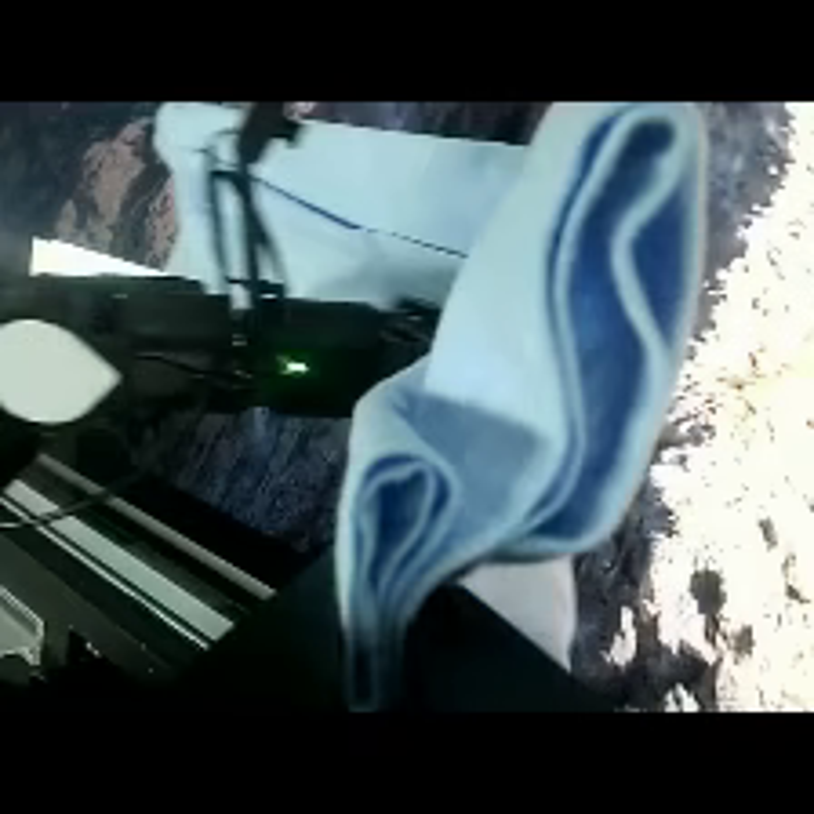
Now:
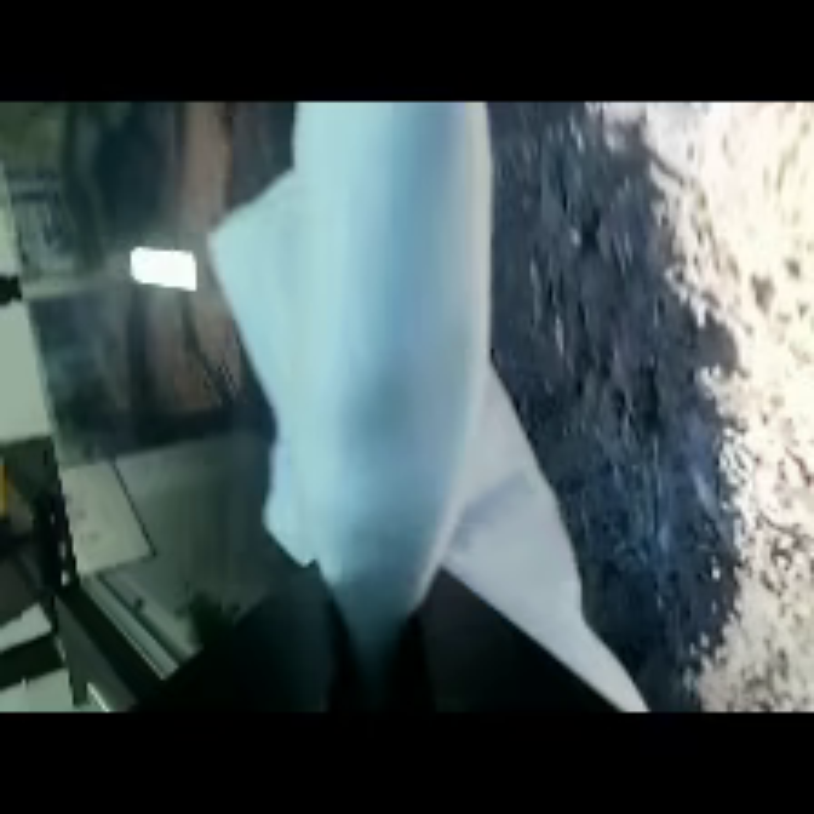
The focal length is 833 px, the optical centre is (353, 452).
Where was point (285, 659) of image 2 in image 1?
on the gripper
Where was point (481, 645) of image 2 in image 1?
on the gripper
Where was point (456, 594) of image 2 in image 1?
on the gripper
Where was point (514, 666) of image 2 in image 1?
on the gripper
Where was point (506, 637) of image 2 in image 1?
on the gripper
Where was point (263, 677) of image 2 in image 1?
on the gripper
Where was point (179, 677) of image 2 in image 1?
on the gripper
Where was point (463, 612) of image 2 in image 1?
on the gripper
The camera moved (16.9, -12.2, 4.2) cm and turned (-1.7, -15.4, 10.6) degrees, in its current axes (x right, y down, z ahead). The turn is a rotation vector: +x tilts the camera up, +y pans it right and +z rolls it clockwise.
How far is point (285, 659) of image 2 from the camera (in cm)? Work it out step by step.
In image 1: it moves with the camera, so can't triangulate
Depth by eye ≈ 10.8 cm
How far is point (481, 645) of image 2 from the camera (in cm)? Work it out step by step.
In image 1: it moves with the camera, so can't triangulate
Depth by eye ≈ 11.6 cm
